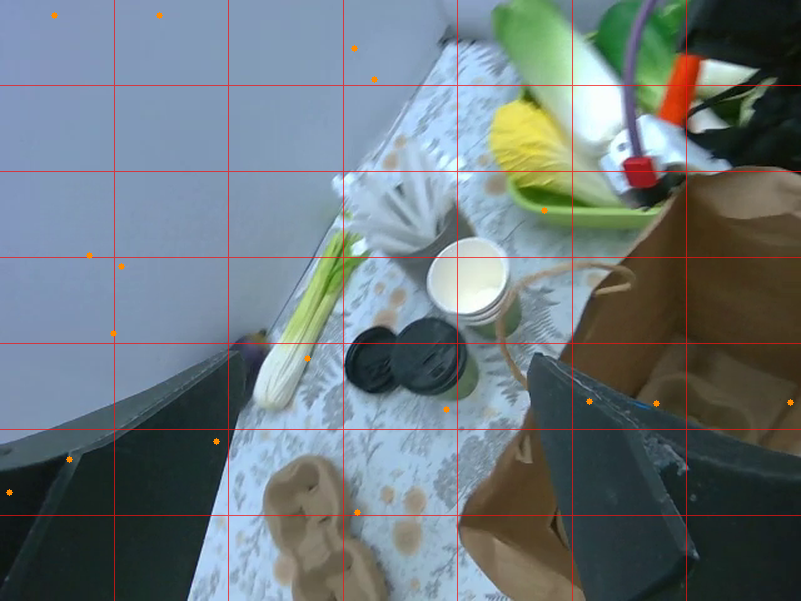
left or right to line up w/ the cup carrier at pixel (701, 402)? right
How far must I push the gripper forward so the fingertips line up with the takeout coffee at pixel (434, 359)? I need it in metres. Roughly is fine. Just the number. 0.22
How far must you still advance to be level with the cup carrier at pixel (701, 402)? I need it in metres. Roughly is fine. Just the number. 0.15
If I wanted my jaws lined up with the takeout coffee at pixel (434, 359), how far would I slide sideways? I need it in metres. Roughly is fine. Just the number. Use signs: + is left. -0.05
